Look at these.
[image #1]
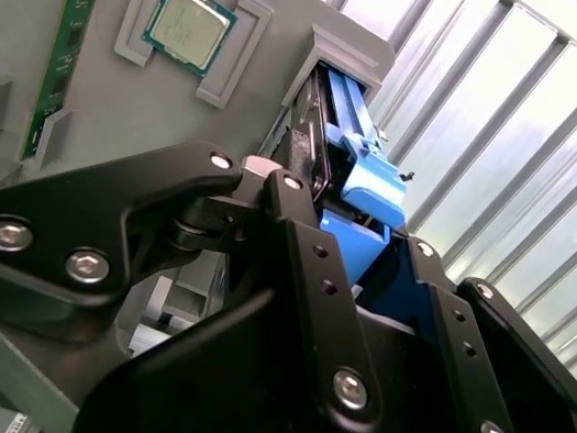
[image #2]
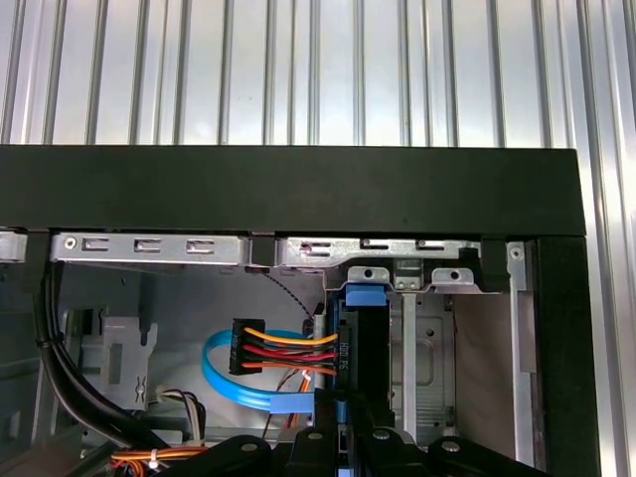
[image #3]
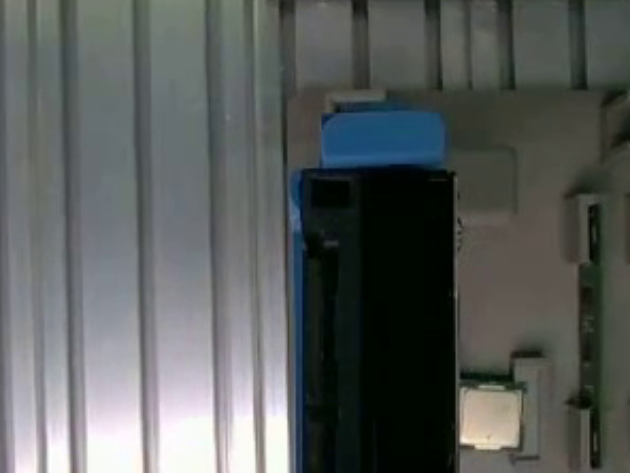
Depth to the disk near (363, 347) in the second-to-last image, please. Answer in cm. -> About 16 cm.
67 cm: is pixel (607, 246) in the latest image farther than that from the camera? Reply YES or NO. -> NO.
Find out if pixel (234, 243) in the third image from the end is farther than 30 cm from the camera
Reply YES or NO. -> NO.
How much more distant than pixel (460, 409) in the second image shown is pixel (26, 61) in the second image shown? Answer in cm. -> About 7 cm.
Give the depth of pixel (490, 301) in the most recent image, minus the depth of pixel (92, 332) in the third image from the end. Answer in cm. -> 38 cm.
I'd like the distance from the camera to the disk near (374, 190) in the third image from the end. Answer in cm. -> About 11 cm.
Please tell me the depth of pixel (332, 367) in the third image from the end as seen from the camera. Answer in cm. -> About 6 cm.
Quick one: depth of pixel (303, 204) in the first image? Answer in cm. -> About 11 cm.
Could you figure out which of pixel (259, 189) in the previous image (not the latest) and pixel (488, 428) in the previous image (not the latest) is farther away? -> Pixel (488, 428) in the previous image (not the latest).
